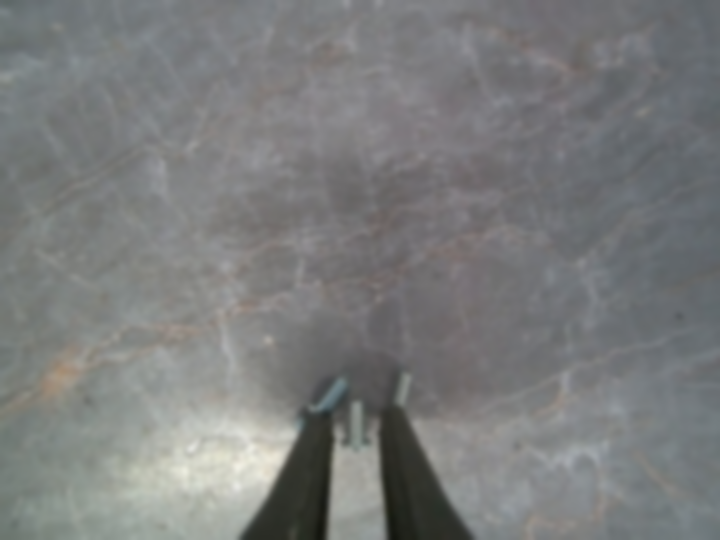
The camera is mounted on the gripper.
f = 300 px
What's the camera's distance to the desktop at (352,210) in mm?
Roughly 118 mm.
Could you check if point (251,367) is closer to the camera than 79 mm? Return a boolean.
false
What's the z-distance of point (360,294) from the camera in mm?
It's roughly 120 mm from the lens.
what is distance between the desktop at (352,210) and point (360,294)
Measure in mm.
Straight line: 31 mm.
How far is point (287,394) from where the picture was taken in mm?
119 mm or so.
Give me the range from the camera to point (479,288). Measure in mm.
123 mm, roughly.
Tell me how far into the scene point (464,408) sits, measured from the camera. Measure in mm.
Close to 125 mm.
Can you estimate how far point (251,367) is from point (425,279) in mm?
I'd say 76 mm.
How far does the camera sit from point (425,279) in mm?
That's 121 mm.
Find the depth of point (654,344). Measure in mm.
Approximately 130 mm.
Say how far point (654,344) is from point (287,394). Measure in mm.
About 154 mm.
